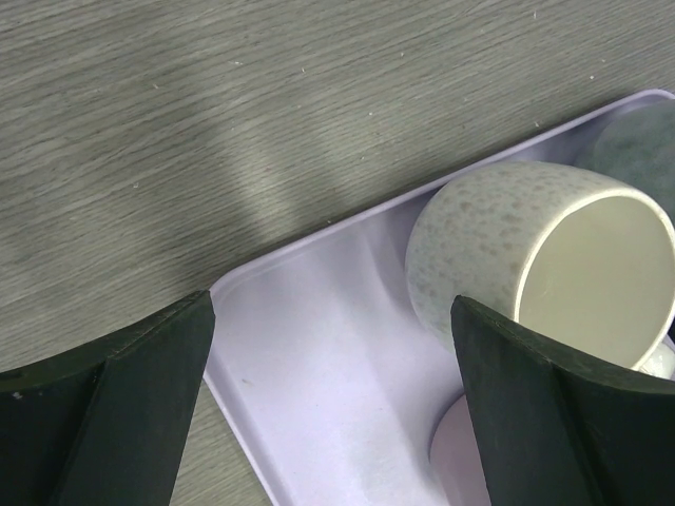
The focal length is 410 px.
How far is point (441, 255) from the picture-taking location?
0.16 meters

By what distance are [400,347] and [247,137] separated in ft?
0.44

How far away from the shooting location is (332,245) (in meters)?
0.21

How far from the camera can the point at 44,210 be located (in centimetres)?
16.8

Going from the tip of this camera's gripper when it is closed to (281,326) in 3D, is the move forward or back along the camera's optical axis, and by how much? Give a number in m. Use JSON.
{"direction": "forward", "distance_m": 0.056}

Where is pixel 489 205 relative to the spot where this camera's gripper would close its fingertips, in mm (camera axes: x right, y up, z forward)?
(59, 35, 4)

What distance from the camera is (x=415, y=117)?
207mm

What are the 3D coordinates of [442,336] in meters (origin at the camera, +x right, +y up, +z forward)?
(0.044, -0.035, 0.174)

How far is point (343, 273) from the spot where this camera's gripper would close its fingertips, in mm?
61

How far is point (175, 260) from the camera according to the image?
186mm

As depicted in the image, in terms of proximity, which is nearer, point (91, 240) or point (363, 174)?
point (91, 240)

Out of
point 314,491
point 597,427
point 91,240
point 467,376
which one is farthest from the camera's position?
point 314,491

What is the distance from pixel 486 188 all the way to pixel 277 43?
11.1 cm

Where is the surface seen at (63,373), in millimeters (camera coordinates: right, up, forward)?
(-50, -22, 74)

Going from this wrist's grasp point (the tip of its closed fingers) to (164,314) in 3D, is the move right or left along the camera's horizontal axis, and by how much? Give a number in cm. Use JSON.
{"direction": "left", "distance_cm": 4.7}

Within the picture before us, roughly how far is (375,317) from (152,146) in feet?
0.44

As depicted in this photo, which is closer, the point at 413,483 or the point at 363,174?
the point at 363,174

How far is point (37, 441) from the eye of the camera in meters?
0.06

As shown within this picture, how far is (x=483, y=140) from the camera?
0.22 meters

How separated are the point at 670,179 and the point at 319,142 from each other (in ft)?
0.53

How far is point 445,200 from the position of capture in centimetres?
17.4

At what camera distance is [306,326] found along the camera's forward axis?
0.21 meters

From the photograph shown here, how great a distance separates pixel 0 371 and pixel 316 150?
16.8 centimetres

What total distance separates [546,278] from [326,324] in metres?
0.11

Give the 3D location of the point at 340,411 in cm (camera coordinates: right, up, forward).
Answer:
(0.2, -8.5, 22.4)

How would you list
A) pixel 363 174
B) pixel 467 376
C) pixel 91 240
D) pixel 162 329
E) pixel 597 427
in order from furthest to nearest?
pixel 363 174 > pixel 91 240 > pixel 467 376 > pixel 162 329 > pixel 597 427

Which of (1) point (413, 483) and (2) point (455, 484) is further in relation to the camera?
(1) point (413, 483)
